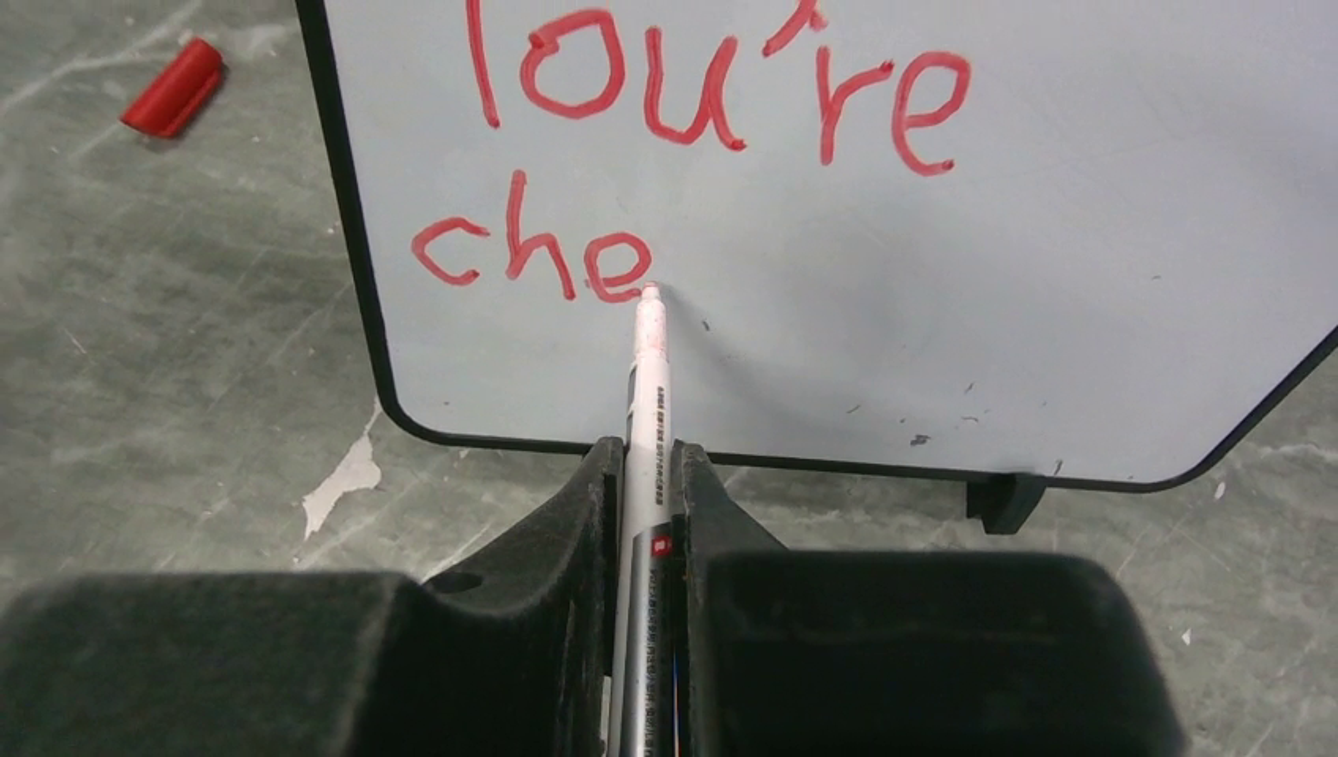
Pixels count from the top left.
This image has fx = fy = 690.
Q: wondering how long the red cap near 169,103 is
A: 4.1 centimetres
